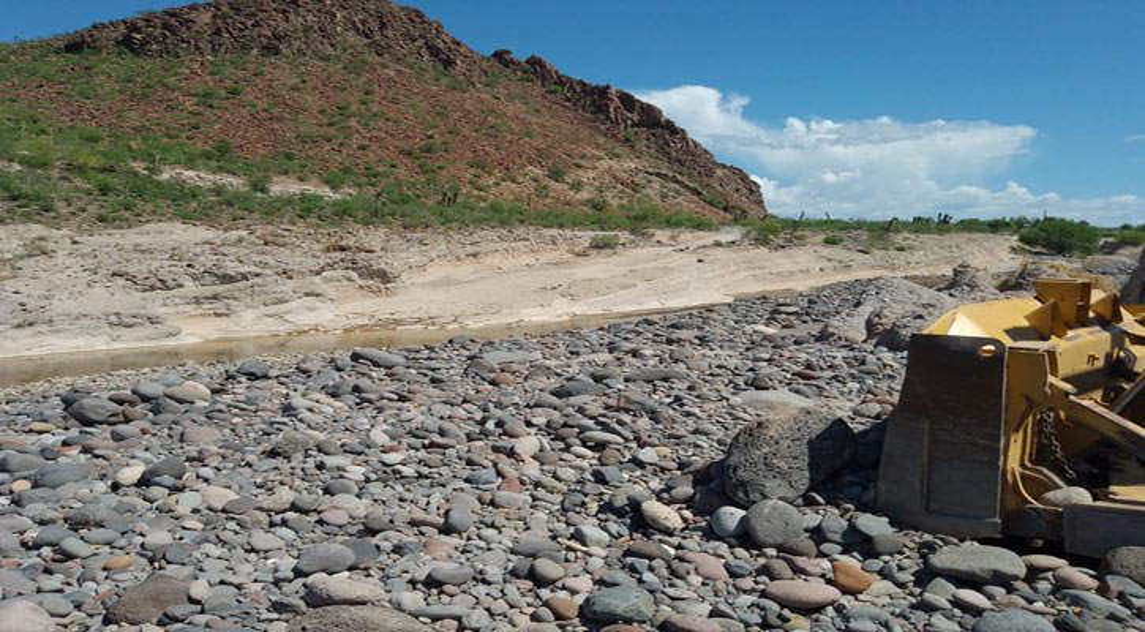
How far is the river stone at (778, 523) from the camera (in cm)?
402.7
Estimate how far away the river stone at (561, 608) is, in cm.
349.5
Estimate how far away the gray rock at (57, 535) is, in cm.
397.7
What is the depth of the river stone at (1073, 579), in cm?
342.4
